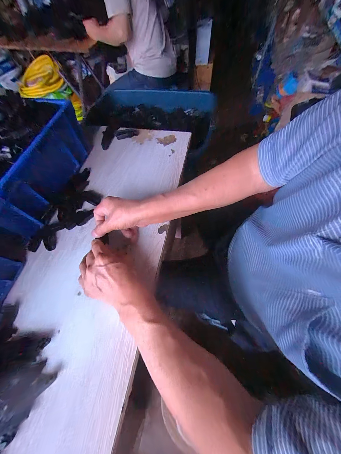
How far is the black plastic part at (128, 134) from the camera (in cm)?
50.8
